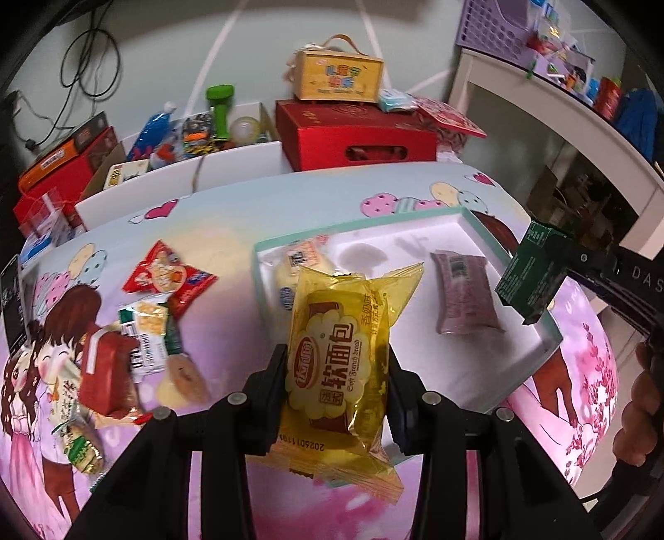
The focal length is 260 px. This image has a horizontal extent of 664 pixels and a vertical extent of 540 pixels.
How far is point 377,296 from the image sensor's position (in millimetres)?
104

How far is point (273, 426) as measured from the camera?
0.075 m

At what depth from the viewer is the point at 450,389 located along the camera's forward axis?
0.657 feet

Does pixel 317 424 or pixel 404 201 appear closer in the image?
pixel 317 424

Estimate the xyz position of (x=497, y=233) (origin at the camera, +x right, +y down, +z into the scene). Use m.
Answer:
(0.253, -0.079, 0.321)

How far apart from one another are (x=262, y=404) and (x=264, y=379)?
1.4 cm

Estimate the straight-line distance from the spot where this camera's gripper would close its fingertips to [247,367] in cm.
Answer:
10.8

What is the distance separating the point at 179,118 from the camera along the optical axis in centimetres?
47.2

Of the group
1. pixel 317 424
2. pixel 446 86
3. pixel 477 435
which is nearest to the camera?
pixel 477 435

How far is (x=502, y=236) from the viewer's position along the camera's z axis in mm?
320

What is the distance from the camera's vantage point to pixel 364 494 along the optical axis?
148 mm

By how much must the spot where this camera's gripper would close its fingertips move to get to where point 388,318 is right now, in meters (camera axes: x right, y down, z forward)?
(0.026, -0.020, -0.020)

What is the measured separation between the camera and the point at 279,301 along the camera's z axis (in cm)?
20.2

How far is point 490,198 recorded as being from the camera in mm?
381

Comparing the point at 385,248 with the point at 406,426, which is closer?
the point at 406,426

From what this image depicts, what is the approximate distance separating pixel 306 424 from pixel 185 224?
31.1 centimetres

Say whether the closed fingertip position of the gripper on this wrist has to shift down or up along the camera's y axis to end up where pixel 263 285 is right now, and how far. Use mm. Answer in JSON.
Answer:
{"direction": "up", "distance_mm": 36}

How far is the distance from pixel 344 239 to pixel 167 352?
0.216 meters

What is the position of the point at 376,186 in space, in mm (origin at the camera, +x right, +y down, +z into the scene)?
(71, -155, 372)

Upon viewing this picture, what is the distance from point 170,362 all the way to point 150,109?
66.1 cm

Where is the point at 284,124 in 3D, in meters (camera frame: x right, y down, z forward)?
(-0.103, -0.354, 0.475)

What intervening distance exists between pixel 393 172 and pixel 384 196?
0.276ft

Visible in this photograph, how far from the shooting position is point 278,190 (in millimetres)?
349

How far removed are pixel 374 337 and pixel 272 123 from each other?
0.495 m

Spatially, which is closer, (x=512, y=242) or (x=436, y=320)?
(x=436, y=320)

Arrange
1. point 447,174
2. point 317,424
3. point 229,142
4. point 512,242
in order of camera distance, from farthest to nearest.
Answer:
point 229,142 → point 447,174 → point 512,242 → point 317,424

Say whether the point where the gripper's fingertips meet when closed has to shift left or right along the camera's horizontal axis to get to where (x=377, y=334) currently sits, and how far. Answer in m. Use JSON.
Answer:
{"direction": "right", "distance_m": 0.019}
